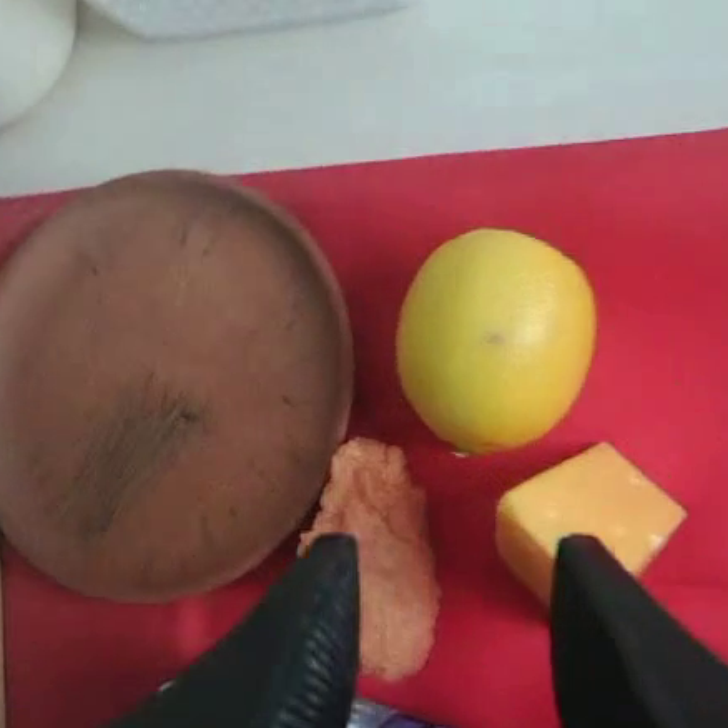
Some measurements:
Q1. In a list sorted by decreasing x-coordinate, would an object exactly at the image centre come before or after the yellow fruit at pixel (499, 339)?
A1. after

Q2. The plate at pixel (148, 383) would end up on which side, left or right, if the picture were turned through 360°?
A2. left

